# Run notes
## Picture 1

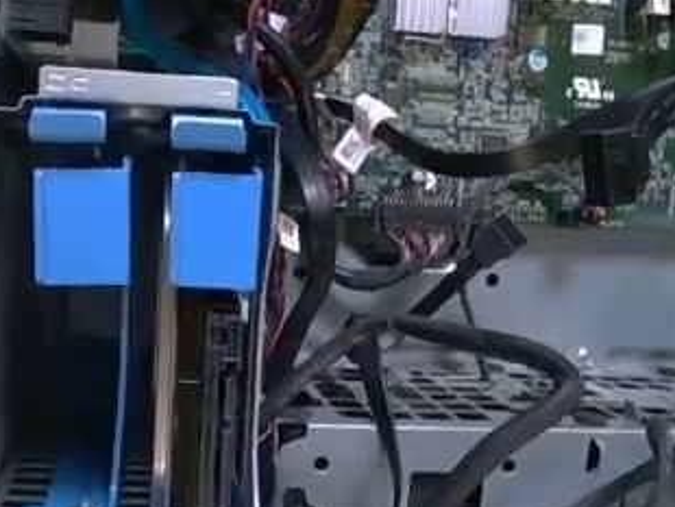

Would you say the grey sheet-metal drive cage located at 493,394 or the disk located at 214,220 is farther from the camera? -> grey sheet-metal drive cage
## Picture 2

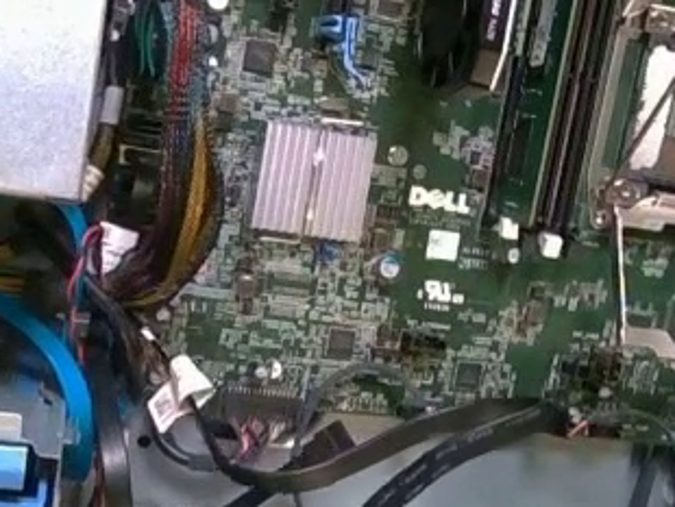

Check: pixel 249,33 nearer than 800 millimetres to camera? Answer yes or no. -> yes
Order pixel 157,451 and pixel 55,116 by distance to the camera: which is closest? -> pixel 55,116
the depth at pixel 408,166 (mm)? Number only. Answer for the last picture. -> 347
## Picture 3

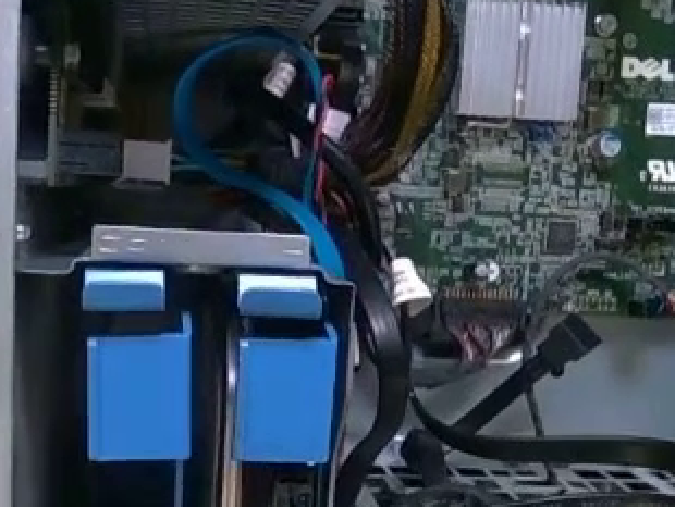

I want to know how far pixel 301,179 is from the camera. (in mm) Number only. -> 232
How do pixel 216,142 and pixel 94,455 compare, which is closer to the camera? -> pixel 94,455
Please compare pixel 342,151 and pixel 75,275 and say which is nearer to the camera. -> pixel 75,275
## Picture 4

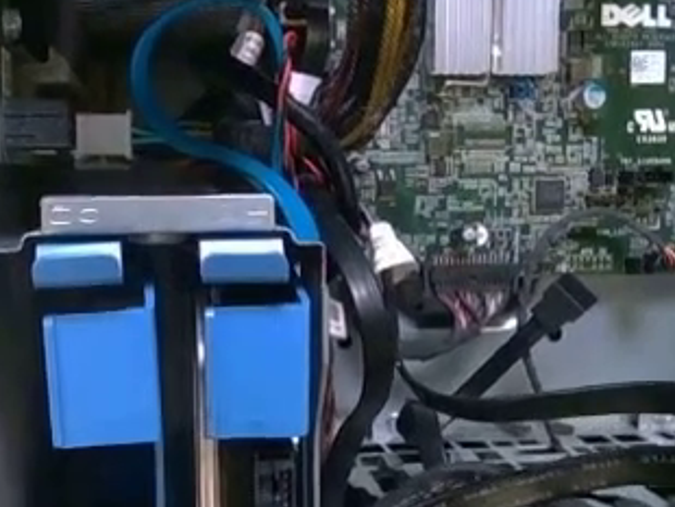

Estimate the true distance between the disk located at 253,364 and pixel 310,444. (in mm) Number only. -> 23
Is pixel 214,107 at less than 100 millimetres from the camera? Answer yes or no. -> no
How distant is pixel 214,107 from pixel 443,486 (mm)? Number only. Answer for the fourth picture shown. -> 118
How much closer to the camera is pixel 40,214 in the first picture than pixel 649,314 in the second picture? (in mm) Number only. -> 207
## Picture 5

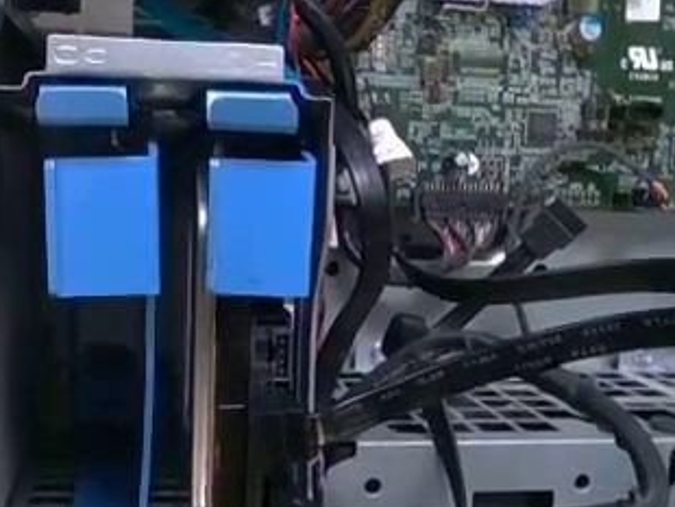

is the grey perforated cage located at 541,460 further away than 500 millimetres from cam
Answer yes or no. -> no
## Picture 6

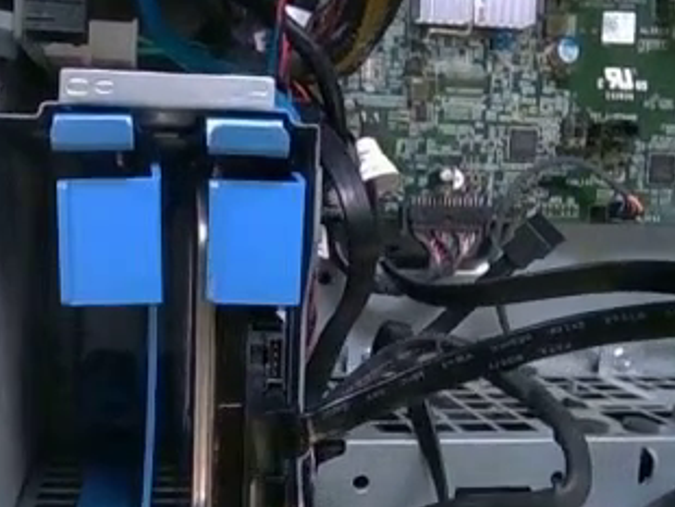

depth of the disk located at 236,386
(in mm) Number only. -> 186
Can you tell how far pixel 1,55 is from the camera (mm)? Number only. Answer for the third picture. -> 148
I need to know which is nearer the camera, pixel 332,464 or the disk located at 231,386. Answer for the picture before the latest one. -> disk located at 231,386
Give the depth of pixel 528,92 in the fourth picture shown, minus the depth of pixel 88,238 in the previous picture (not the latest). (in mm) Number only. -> 156
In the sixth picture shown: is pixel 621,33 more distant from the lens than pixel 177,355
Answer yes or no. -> yes
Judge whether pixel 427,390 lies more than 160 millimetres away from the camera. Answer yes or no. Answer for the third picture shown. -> yes
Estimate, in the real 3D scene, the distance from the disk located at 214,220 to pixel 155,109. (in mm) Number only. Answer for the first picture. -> 28
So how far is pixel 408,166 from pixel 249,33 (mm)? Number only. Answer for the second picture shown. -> 81
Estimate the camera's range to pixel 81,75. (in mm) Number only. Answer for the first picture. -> 184
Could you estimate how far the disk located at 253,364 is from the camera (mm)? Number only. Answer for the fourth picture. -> 165
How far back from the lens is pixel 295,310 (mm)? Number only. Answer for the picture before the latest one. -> 171
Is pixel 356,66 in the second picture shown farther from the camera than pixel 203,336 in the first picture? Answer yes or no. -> yes
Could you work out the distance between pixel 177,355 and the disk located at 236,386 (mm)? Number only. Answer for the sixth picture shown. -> 32
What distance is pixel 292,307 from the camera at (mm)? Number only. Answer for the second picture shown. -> 342
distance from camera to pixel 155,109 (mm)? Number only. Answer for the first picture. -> 190
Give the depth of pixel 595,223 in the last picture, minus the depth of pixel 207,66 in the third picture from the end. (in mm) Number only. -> 110
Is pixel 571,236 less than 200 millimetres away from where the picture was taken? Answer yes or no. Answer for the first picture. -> no
